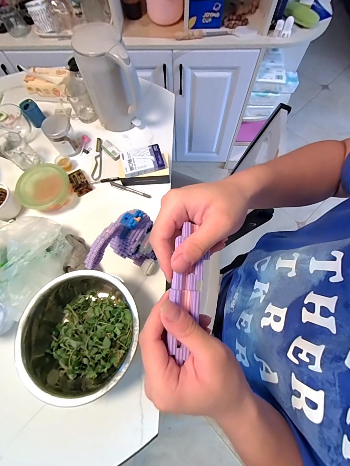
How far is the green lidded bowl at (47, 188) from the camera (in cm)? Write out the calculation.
Opposite edges: (15, 188), (71, 188)
True size across the view ≈ 17.1 cm
Size in the image = 71 - 15 = 56 px
Focal length ≈ 210 px
Depth = focal length * true size / size in the image = 210 * 17.1 / 56 = 64.1 cm
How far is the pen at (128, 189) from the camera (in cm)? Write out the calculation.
Opposite edges: (109, 182), (150, 198)
True size across the view ≈ 13.8 cm
Size in the image = sqrt((150 - 109)^2 + (198 - 182)^2) = 44 px
Depth = focal length * true size / size in the image = 210 * 13.8 / 44 = 65.9 cm
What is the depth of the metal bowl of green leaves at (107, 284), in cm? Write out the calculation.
Opposite edges: (76, 270), (76, 406)
True size across the view ≈ 31.1 cm
Size in the image = 406 - 270 = 136 px
Depth = focal length * true size / size in the image = 210 * 31.1 / 136 = 48.0 cm
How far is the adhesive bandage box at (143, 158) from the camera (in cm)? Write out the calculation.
Opposite edges: (122, 166), (162, 155)
True size across the view ≈ 12.3 cm
Size in the image = sqrt((162 - 122)^2 + (166 - 155)^2) = 41 px
Depth = focal length * true size / size in the image = 210 * 12.3 / 41 = 63.0 cm
